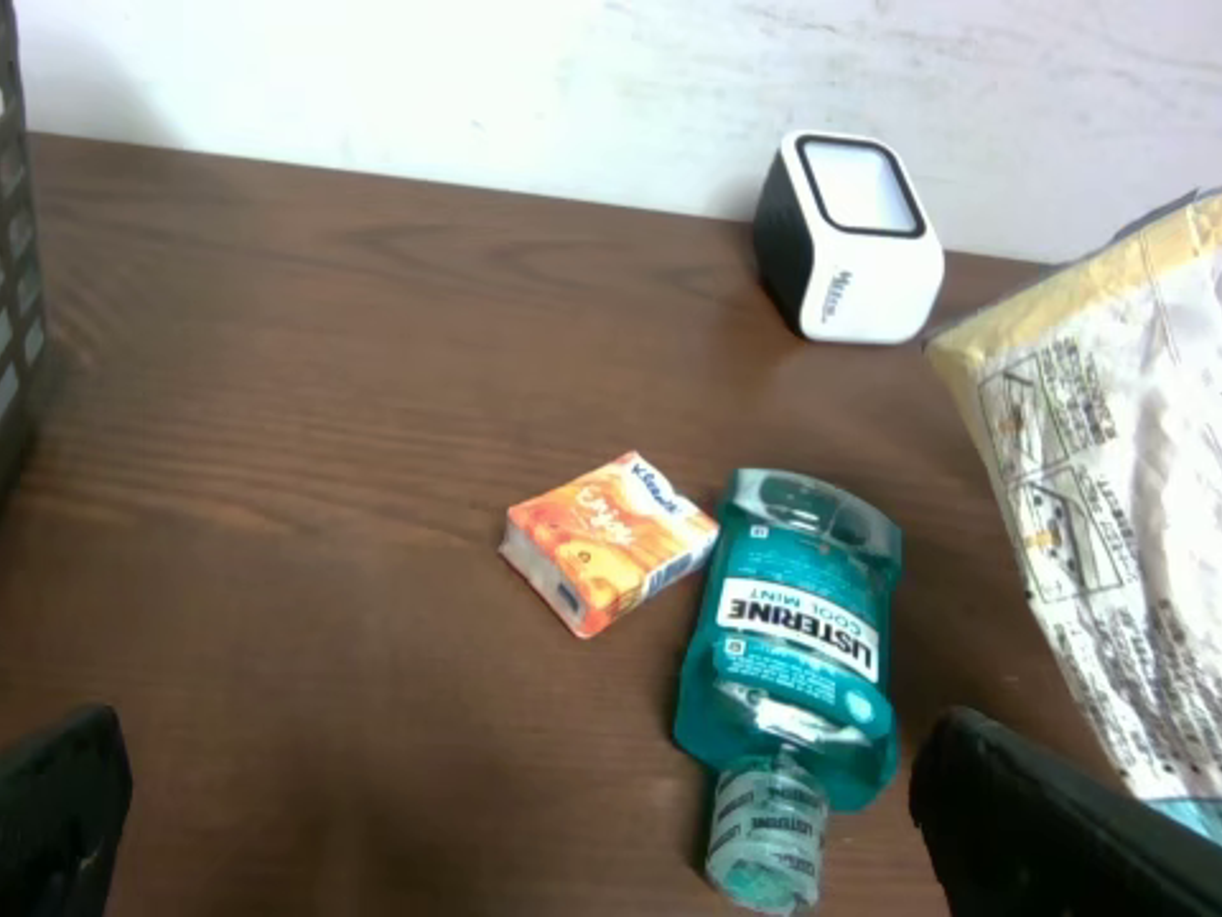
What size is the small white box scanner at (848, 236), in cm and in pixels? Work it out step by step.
Physical size ≈ 11.2 cm
Edges: (754, 236), (935, 236)
Size in pixels = 935 - 754 = 181 px
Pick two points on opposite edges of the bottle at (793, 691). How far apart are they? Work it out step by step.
Physical size ≈ 6.6 cm
Edges: (681, 690), (884, 693)
Size in pixels = √((884 - 681)² + (693 - 690)²) = 203 px
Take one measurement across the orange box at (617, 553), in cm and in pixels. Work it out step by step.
Physical size ≈ 5.5 cm
Edges: (572, 482), (646, 598)
Size in pixels = √((646 - 572)² + (598 - 482)²) = 138 px
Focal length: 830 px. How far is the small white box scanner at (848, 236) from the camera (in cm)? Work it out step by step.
Distance = focal length · physical size / size in pixels = 830 · 11.2 / 181 = 51.4 cm
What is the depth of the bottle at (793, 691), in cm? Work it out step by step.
Distance = focal length · physical size / size in pixels = 830 · 6.6 / 203 = 27.0 cm
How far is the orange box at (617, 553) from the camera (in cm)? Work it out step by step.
Distance = focal length · physical size / size in pixels = 830 · 5.5 / 138 = 33.1 cm
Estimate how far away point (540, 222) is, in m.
0.568
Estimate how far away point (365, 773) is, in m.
0.260
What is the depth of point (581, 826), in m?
0.257
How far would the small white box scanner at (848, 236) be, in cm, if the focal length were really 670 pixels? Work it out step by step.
Distance = focal length · physical size / size in pixels = 670 · 11.2 / 181 = 41.5 cm
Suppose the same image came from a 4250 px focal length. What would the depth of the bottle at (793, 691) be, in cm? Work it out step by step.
Distance = focal length · physical size / size in pixels = 4250 · 6.6 / 203 = 138.2 cm
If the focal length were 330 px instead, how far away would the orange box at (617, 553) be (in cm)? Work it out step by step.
Distance = focal length · physical size / size in pixels = 330 · 5.5 / 138 = 13.2 cm
